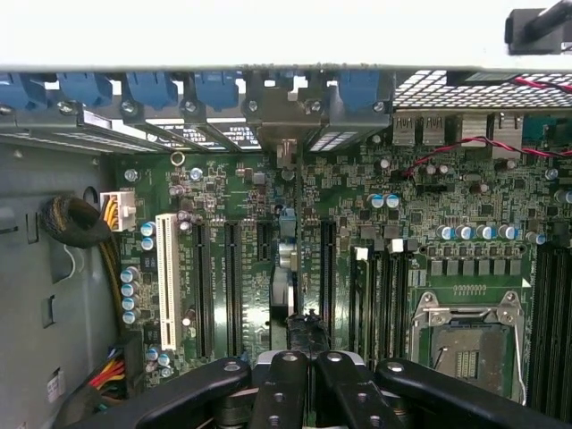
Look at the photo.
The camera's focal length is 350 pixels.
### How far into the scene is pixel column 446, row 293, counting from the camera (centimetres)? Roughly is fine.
~23 centimetres

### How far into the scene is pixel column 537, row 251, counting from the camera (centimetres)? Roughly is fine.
~23 centimetres

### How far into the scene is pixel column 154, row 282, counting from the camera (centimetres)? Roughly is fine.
~23 centimetres

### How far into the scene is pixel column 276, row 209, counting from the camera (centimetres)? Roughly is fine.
~23 centimetres

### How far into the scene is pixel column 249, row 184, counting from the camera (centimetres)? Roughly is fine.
~22 centimetres

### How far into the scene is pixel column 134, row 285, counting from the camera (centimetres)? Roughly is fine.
~23 centimetres

